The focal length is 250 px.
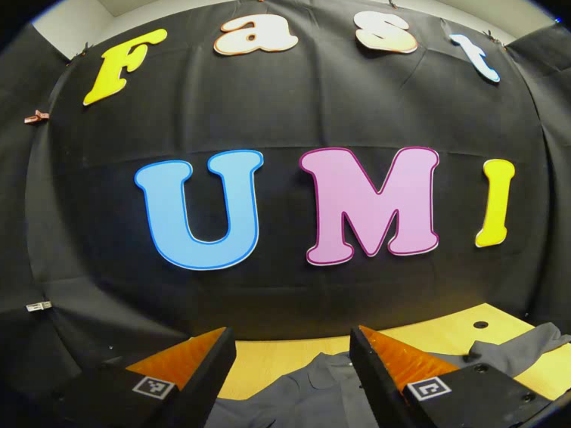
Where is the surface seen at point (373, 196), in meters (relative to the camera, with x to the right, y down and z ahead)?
(0.208, -0.049, 0.548)

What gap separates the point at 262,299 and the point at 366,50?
33.18 inches

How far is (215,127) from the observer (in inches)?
21.35

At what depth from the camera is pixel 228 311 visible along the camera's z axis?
2.040ft

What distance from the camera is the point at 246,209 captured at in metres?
0.560

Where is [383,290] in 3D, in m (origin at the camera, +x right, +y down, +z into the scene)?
(0.269, 0.240, 0.600)

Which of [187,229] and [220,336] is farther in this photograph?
[187,229]

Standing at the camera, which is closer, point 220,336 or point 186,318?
point 220,336

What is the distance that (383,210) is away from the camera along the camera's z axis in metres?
0.553

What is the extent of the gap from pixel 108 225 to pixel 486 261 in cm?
117.3

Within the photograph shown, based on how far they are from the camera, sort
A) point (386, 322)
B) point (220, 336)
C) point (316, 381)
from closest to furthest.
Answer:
point (220, 336)
point (316, 381)
point (386, 322)

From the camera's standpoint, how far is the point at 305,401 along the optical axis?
1.210 ft

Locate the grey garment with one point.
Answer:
(306,421)

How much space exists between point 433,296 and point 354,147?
0.538m

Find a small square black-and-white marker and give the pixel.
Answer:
(428,389)

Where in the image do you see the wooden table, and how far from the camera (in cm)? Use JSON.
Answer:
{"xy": [280, 361], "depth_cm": 55.6}

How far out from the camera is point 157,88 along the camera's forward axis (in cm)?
52.4

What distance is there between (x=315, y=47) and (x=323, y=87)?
16.2 cm

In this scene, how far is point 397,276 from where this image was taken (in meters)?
0.593

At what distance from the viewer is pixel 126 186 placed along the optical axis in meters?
0.550
